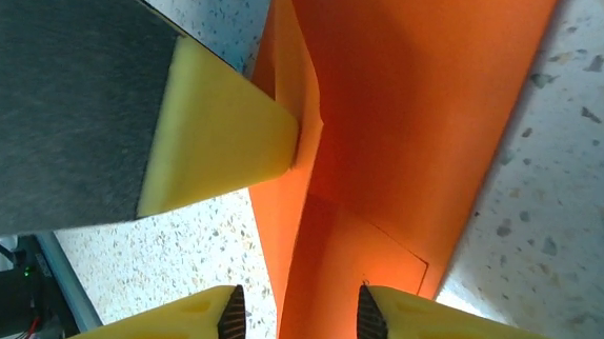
Q1. does the gripper need to shift left to line up with the orange paper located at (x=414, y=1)
Format: JSON
A1. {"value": false}

Q2. By how much should the gripper move forward to bring its tips level with the orange paper (centimeters)? Format: JSON
A2. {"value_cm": 4.7}

Q3. Looking through the gripper camera, what's the vertical distance between the gripper's aim line and the orange paper (centimeters)? Format: JSON Count down as positive.
A3. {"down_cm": -6.0}

